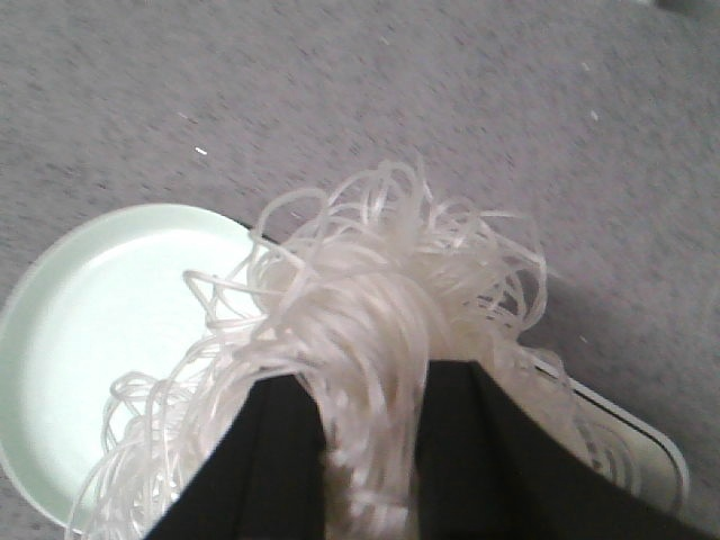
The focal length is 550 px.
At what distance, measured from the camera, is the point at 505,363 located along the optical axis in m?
0.162

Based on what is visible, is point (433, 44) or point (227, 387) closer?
point (227, 387)

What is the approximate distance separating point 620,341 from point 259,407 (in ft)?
0.864

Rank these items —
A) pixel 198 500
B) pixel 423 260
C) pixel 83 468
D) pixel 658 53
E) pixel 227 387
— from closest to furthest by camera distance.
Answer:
1. pixel 198 500
2. pixel 227 387
3. pixel 423 260
4. pixel 83 468
5. pixel 658 53

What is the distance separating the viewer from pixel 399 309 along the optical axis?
0.135m

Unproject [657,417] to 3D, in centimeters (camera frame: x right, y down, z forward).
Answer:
(15.6, 8.3, 29.0)

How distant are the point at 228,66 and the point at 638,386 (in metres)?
0.331

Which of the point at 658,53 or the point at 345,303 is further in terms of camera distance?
the point at 658,53

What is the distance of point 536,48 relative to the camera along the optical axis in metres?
0.380

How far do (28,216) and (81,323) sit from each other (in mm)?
90

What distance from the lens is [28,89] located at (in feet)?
1.335

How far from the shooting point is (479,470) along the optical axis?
0.274 feet

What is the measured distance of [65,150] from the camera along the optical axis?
0.385 m

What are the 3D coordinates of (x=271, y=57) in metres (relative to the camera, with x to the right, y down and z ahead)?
(-0.061, -0.142, 0.397)

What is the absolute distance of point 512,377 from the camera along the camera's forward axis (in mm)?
167

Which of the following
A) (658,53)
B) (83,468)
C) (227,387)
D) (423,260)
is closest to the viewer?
(227,387)

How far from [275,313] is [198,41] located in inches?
13.27

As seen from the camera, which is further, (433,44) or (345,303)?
(433,44)

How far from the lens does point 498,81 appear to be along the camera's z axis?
0.374 m

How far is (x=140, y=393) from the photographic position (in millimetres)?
317

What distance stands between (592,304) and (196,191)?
0.828 ft

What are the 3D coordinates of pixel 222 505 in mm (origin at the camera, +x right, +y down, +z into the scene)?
(-18, 33, 74)

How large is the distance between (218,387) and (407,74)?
29.8cm
